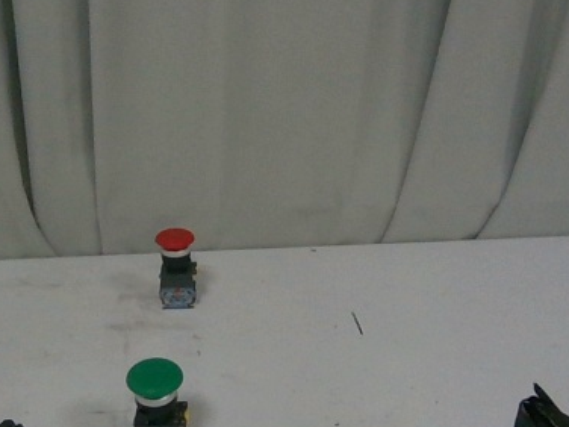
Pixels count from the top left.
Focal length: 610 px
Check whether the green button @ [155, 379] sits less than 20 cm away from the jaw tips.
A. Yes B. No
B.
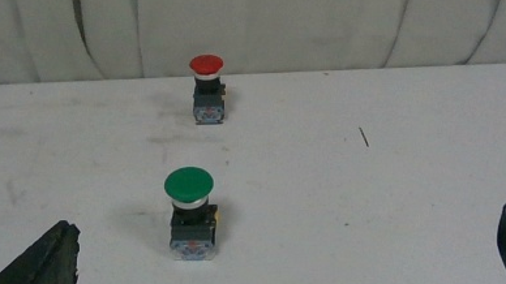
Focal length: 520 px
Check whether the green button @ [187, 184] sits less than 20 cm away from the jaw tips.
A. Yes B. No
B.
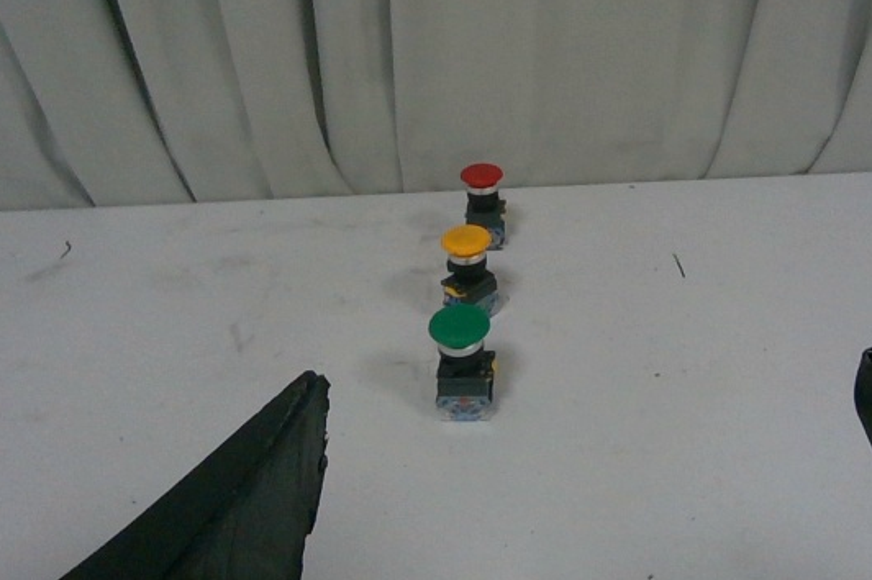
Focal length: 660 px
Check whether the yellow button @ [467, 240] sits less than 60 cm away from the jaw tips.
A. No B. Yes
B.
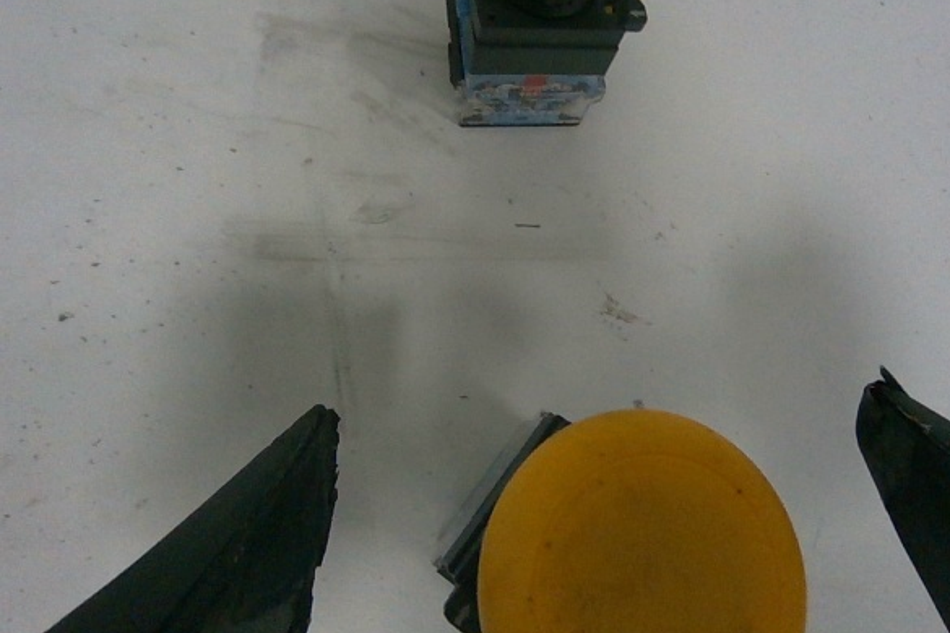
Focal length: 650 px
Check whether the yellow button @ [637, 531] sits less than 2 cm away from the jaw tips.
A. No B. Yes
A.
